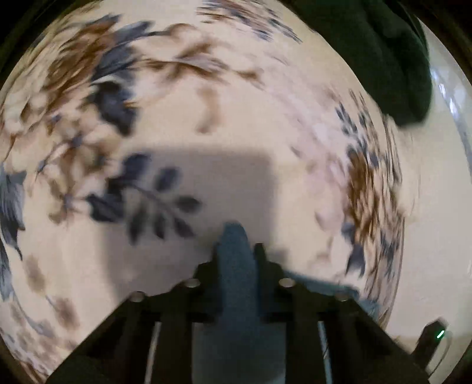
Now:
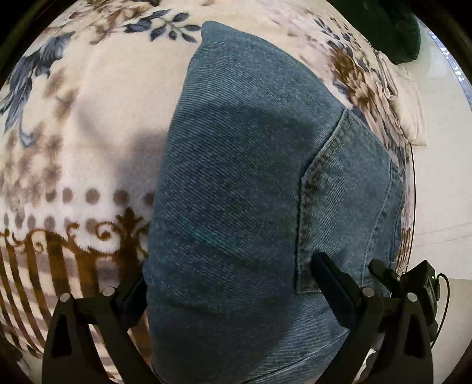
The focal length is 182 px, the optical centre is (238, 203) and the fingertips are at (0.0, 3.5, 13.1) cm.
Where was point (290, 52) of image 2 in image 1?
[303, 226]
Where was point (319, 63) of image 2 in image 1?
[334, 208]
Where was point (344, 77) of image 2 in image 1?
[355, 206]
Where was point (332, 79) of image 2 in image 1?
[342, 225]
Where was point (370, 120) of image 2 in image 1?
[368, 248]
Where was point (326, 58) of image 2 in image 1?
[341, 193]
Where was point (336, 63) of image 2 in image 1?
[350, 191]
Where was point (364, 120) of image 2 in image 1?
[361, 259]
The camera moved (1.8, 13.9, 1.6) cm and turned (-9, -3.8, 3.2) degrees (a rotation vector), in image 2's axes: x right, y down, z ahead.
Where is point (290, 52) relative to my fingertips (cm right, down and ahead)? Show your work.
Match in image 1: (303, 226)
Lens distortion: too large to triangulate
Estimated depth ≈ 13.3 cm
Right of the camera ≈ 5.4 cm
Down from the camera ≈ -15.5 cm
From the fingertips = (right, down, depth) − fingertips = (5.4, -15.5, 13.3) − (0.0, 3.5, 13.1) = (5.4, -19.0, 0.2) cm
Would the fingertips close on that exact spot? no
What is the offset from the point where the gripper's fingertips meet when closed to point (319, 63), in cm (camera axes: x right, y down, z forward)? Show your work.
Match in image 1: (334, 208)
Lens distortion: too large to triangulate
Estimated depth ≈ 15.1 cm
Right of the camera ≈ 9.7 cm
Down from the camera ≈ -16.6 cm
From the fingertips = (right, down, depth) − fingertips = (9.7, -16.6, 15.1) − (0.0, 3.5, 13.1) = (9.7, -20.1, 2.0) cm
Would the fingertips close on that exact spot? no
